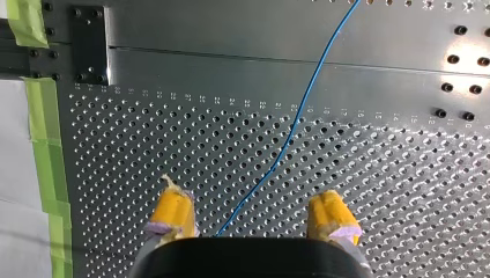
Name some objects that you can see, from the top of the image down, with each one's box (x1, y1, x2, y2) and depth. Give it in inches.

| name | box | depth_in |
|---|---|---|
| green tape | [7, 0, 49, 47] | 18.1 |
| black metal bracket | [69, 6, 110, 86] | 17.8 |
| black screw | [454, 25, 468, 35] | 14.5 |
| green tape | [24, 78, 73, 278] | 19.6 |
| black screw | [441, 82, 453, 93] | 15.4 |
| black screw | [469, 85, 482, 94] | 15.1 |
| black screw | [462, 111, 475, 122] | 15.5 |

